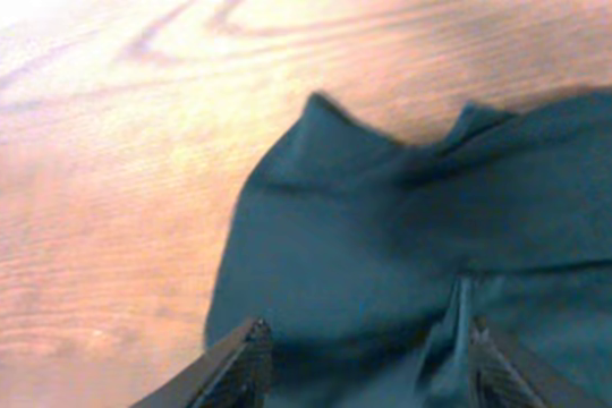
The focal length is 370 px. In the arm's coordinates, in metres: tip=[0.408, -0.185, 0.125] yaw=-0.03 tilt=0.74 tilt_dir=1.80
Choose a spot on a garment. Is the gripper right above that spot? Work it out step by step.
Garment: pixel (536, 222)
Spot straight below the gripper: (409, 315)
Gap right in the image ≈ 0.074 m
Gap up in the image ≈ 0.052 m
Image right, in the arm's axes = (cos(yaw), sin(yaw)) = (cos(-0.03), sin(-0.03)) = (1.000, -0.030)
Image up, in the arm's axes = (-sin(yaw), cos(yaw)) = (0.030, 1.000)
Move = gap right · image right + gap up · image up = 0.074 · (1.000, -0.030) + 0.052 · (0.030, 1.000) = (0.076, 0.050) m
New position = tip + move = (0.408, -0.185) + (0.076, 0.050) = (0.484, -0.135) m
Length of the move = √(0.076² + 0.050²) = 0.091 m
Lined up (within 0.02 m)? 0.091 ≥ 0.02, so no
